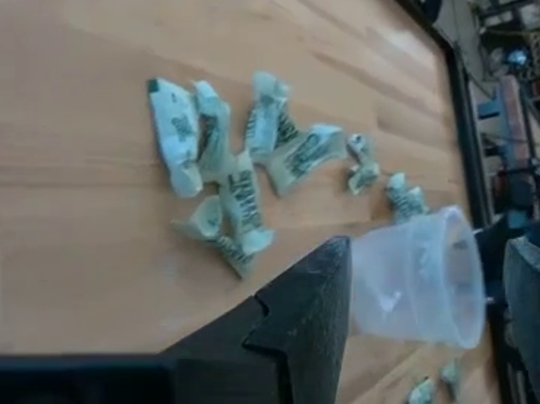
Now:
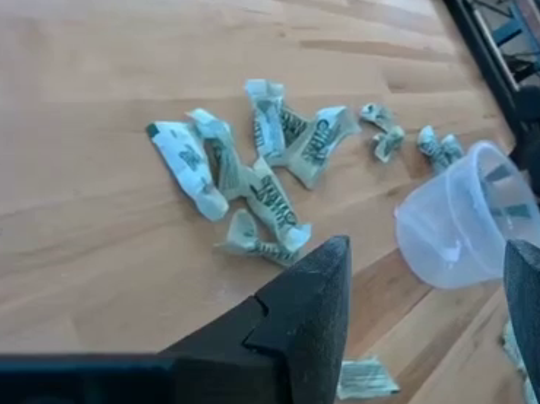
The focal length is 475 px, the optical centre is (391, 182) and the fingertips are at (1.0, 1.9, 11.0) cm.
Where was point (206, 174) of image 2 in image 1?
[192, 148]
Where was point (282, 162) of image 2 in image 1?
[264, 162]
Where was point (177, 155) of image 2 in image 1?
[169, 120]
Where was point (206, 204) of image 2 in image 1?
[181, 179]
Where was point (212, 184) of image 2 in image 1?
[194, 160]
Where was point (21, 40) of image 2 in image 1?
out of view
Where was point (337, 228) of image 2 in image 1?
[298, 243]
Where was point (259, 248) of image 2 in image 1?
[217, 240]
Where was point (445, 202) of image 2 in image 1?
[402, 251]
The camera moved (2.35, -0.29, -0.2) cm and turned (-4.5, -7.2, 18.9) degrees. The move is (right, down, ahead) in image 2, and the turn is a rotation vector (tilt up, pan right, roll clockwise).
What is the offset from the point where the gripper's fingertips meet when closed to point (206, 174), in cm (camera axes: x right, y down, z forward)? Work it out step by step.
Match in image 1: (192, 148)
Lens distortion: small
Without the rotation = (192, 148) rotated by (4.5, 7.2, -18.9) degrees = (251, 168)
Disparity in x = 251 - 206 = 45 px
Pixels from centre = 251 - 391 = -140 px
Depth = (focal length * move right - pixels from centre * move ahead) / disparity = (475 * 2.35 - (-140) * (-0.2)) / 45 = (1116.25 - 28) / 45 = 1088.25 / 45 = 24.2 cm
Right of the camera = (x - centre x) * depth / focal length = (206 - 391) * 24.2 / 475 = -9.4 cm
Down from the camera = (y - centre y) * depth / focal length = (174 - 182) * 24.2 / 475 = -0.4 cm
From the fingertips = (right, down, depth) - fingertips = (-9.4, -0.4, 24.2) - (1.0, 1.9, 11.0) = (-10.4, -2.3, 13.2) cm
Between the fingers? no
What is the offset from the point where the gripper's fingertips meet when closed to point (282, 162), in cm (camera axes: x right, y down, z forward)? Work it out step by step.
Match in image 1: (264, 162)
Lens distortion: small
Without the rotation = (264, 162) rotated by (4.5, 7.2, -18.9) degrees = (319, 158)
Disparity in x = 319 - 282 = 37 px
Pixels from centre = 319 - 391 = -72 px
Depth = (focal length * move right - pixels from centre * move ahead) / disparity = (475 * 2.35 - (-72) * (-0.2)) / 37 = (1116.25 - 14.4) / 37 = 1101.85 / 37 = 29.8 cm
Right of the camera = (x - centre x) * depth / focal length = (282 - 391) * 29.8 / 475 = -6.8 cm
Down from the camera = (y - centre y) * depth / focal length = (162 - 182) * 29.8 / 475 = -1.3 cm
From the fingertips = (right, down, depth) - fingertips = (-6.8, -1.3, 29.8) - (1.0, 1.9, 11.0) = (-7.8, -3.2, 18.8) cm
Between the fingers? no
